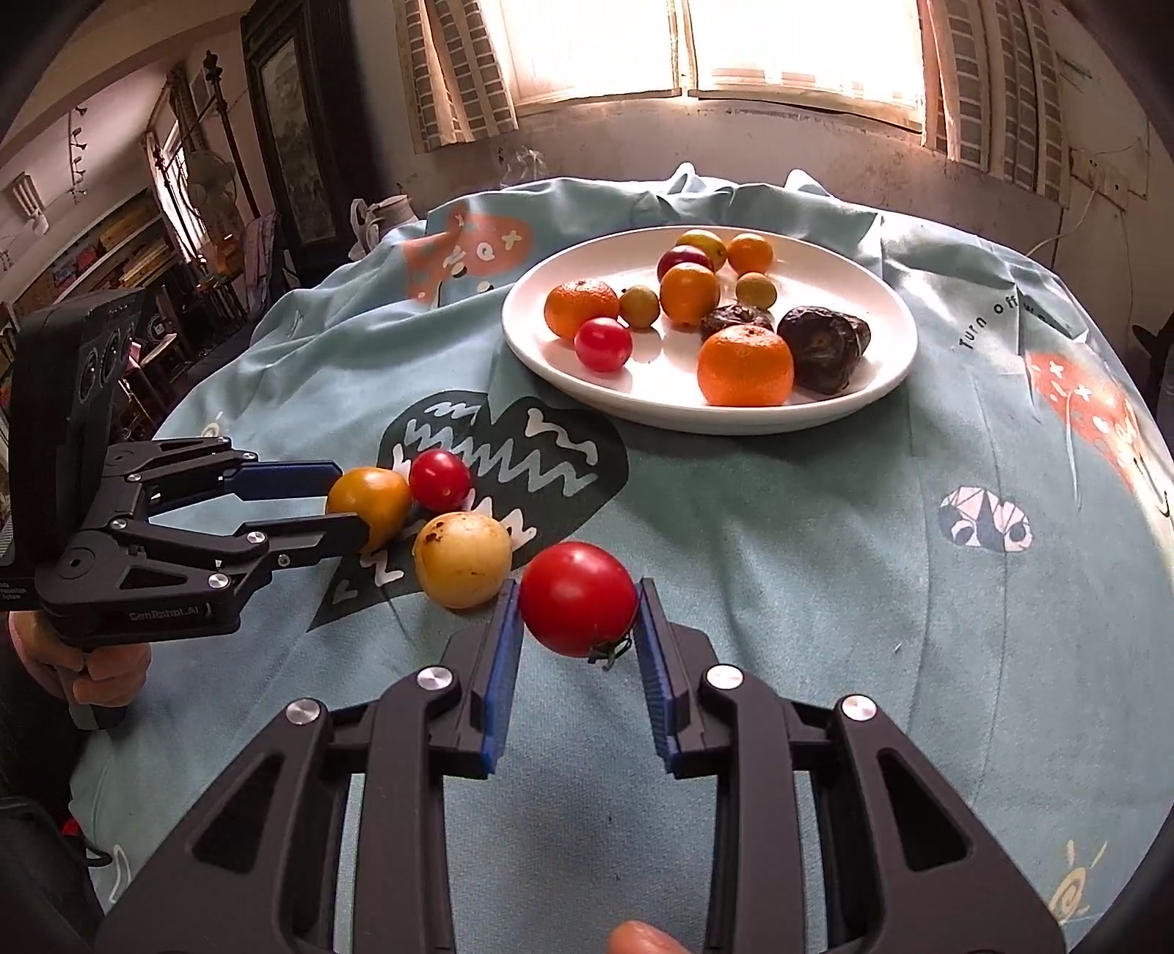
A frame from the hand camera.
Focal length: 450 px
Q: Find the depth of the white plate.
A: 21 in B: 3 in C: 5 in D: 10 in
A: D
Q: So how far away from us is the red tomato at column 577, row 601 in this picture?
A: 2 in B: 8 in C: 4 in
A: C
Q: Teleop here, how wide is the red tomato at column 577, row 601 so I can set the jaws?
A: 1 in
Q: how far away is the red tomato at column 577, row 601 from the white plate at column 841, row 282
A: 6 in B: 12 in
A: B
